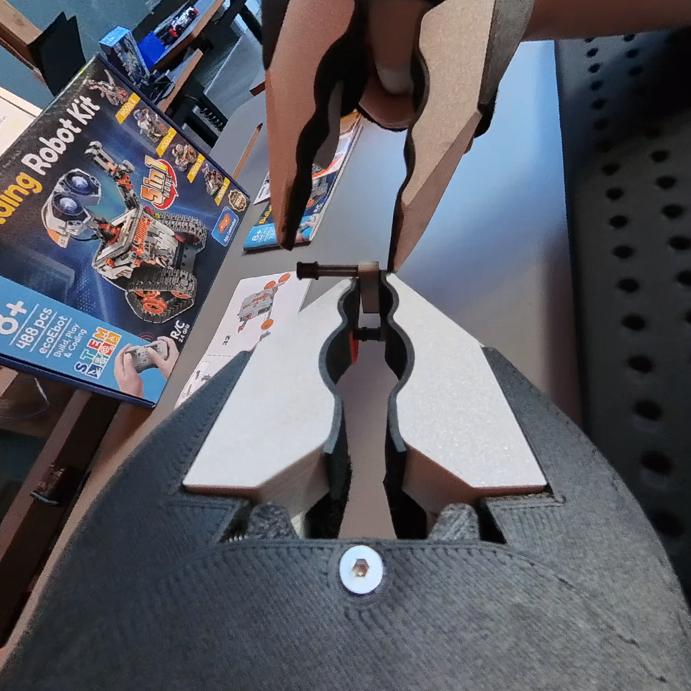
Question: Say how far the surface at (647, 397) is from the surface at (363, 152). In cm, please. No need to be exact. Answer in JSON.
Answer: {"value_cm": 39}

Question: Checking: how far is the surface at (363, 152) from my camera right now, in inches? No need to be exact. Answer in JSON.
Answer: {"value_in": 17}

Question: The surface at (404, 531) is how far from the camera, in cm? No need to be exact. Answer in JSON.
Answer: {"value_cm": 22}

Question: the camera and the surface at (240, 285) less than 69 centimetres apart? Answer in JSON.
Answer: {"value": true}

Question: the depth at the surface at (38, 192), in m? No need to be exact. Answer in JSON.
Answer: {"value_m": 0.35}

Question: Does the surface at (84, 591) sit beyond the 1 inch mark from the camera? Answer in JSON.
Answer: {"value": true}

